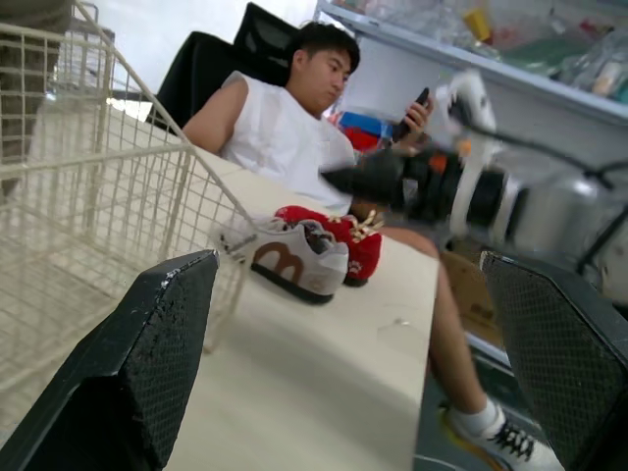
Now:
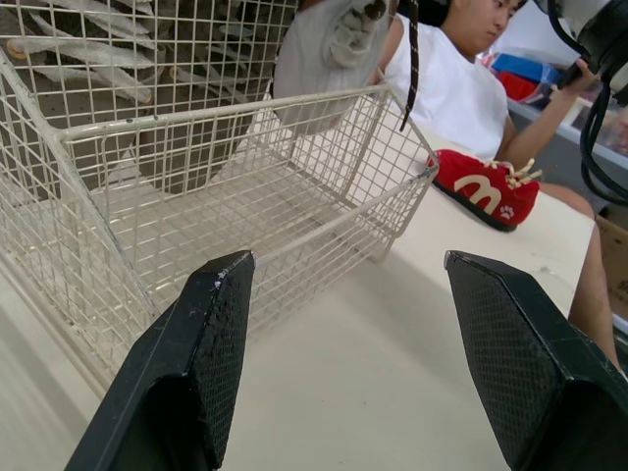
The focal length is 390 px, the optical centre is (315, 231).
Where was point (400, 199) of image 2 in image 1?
[223, 274]
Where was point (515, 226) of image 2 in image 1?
[366, 279]
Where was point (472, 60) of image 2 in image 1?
[318, 117]
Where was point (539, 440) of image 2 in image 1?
on the gripper
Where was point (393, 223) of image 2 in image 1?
[223, 301]
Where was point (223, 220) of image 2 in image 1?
out of view
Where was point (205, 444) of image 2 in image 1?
on the gripper
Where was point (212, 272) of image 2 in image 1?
on the gripper
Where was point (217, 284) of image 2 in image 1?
on the gripper
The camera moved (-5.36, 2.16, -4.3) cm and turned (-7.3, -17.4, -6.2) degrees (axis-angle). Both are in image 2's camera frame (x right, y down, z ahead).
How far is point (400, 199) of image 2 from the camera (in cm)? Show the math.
Match in image 1: (223, 274)
Lens distortion: small
Without the rotation = (223, 274) rotated by (7.3, 17.4, 6.2) degrees = (342, 220)
Shift in x = 342 - 400 = -58 px
Pixels from centre = 342 - 315 = 27 px
Depth = (focal length * move right - pixels from centre * move ahead) / shift = (390 * (-5.36) - 27 * (-4.3)) / (-58) = (-2090.4 - (-116.1)) / (-58) = -1974.3 / (-58) = 34.0 cm
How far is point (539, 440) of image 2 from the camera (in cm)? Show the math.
Match in image 1: it moves with the camera, so can't triangulate
Estimated depth ≈ 6.3 cm
